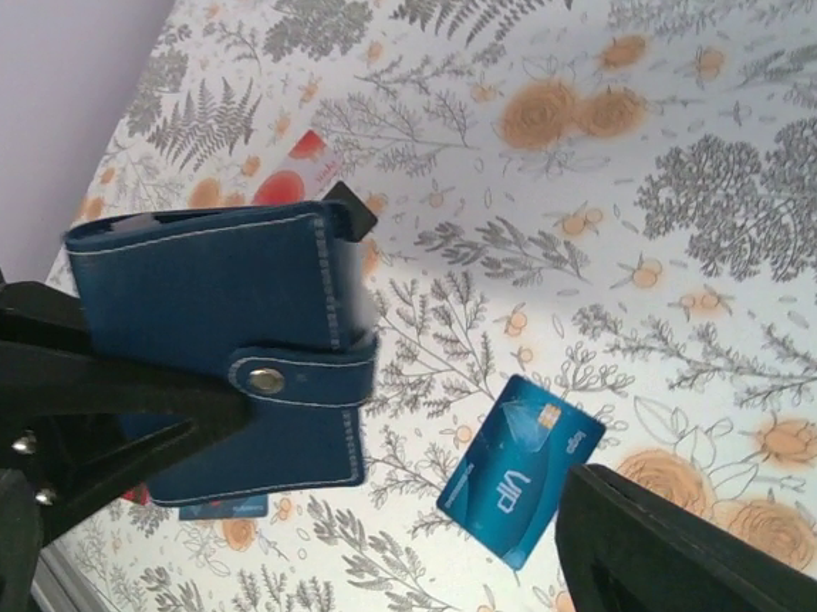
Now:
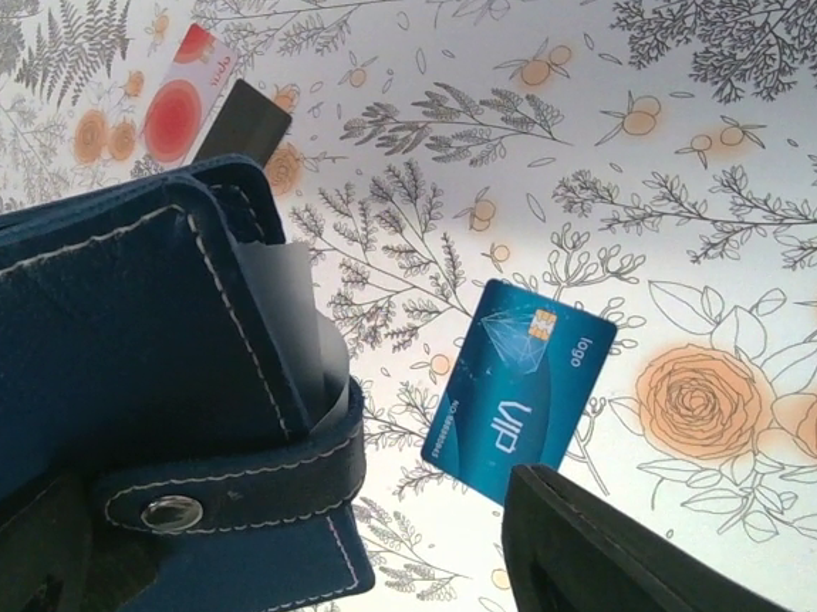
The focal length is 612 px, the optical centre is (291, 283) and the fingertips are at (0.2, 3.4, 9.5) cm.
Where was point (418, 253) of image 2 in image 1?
[461, 344]
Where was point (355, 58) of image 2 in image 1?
[437, 185]
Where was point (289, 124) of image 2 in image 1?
[374, 224]
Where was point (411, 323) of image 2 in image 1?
[446, 397]
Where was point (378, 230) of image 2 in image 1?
[432, 320]
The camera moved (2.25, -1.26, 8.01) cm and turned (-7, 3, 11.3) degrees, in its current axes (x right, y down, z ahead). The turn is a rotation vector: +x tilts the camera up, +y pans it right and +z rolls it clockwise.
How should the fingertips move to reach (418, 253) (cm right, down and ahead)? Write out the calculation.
Match in image 1: (461, 344)
Lens distortion: small, but the parallax is too slight for a reliable depth
Depth by eye ≈ 28.0 cm
Right of the camera = (x - centre x) · depth / focal length = (418 - 291) · 28.0 / 612 = 5.8 cm
Down from the camera = (y - centre y) · depth / focal length = (253 - 283) · 28.0 / 612 = -1.4 cm
From the fingertips = (right, down, depth) - fingertips = (5.8, -1.4, 28.0) - (0.2, 3.4, 9.5) = (5.6, -4.8, 18.5) cm
Is that point where the fingertips would close? no
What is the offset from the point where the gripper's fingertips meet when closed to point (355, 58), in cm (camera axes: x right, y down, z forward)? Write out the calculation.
Match in image 1: (437, 185)
Lens distortion: small
Corrected for the turn = (437, 185) rotated by (7, -3, -11.3) degrees = (378, 84)
Disparity in y = 84 - 58 = 26 px
Pixels from centre = 84 - 283 = -199 px
Depth = (focal length · move down - pixels from centre · move ahead) / disparity = (612 · (-1.26) - (-199) · 8.01) / 26 = (-771.12 - (-1593.99)) / 26 = 822.87 / 26 = 31.6 cm
Right of the camera = (x - centre x) · depth / focal length = (355 - 291) · 31.6 / 612 = 3.3 cm
Down from the camera = (y - centre y) · depth / focal length = (58 - 283) · 31.6 / 612 = -11.6 cm
From the fingertips = (right, down, depth) - fingertips = (3.3, -11.6, 31.6) - (0.2, 3.4, 9.5) = (3.1, -15.0, 22.1) cm
Is that point where the fingertips would close? no
